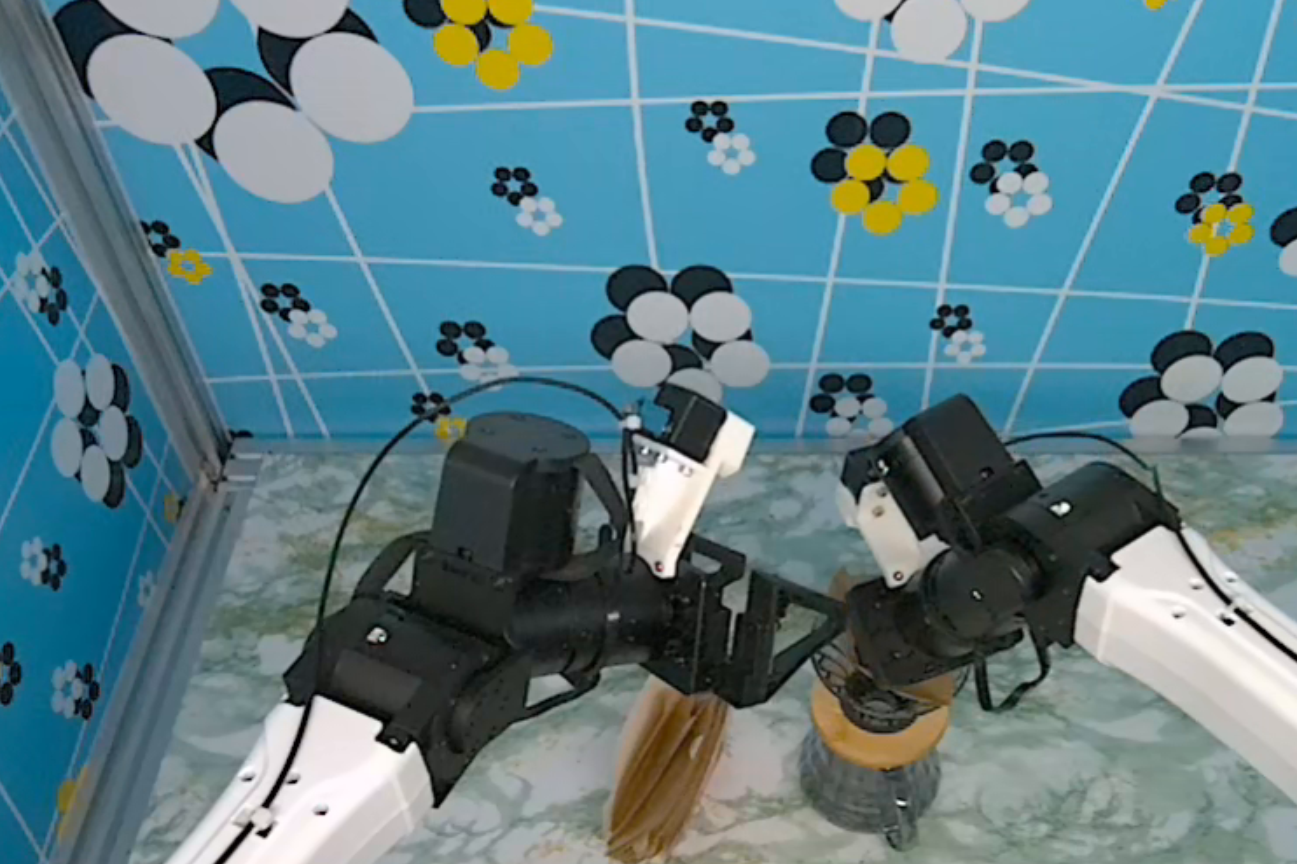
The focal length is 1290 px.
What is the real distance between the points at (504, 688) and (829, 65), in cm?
62.5
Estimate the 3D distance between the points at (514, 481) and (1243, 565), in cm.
80.2
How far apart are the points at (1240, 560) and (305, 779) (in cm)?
89.3
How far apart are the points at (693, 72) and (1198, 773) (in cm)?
66.8
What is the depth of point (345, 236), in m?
1.095
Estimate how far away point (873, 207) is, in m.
1.082
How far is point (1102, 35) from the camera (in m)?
0.968
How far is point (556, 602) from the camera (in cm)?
61.2
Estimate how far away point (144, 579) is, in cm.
117.6
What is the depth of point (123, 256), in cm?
106.4
